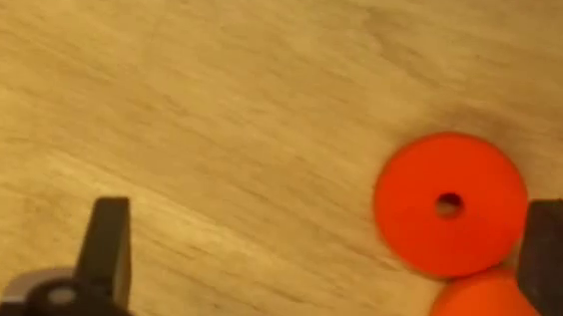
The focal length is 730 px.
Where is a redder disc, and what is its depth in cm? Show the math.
Position in the image: (451, 200)
Endpoints: (378, 228), (523, 180)
Span in pixels = sqrt((523 - 378)^2 + (228 - 180)^2) = 153 px
Actual span ≈ 3.7 cm
Depth = focal length * actual span / span in pixels = 730 * 3.7 / 153 = 17.7 cm
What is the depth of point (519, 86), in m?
0.19
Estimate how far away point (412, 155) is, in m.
0.18
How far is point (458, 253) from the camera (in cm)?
18.4
